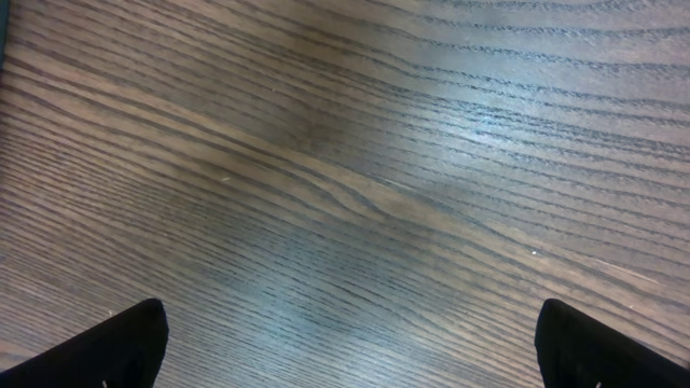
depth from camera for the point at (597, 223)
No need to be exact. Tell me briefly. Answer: Approximately 0.15 metres.
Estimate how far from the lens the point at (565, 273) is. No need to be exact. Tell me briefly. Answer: 0.16 metres or so.
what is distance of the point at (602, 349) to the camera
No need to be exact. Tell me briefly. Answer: It's roughly 0.07 metres from the lens.
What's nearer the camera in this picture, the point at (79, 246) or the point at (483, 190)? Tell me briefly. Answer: Looks like the point at (483, 190).
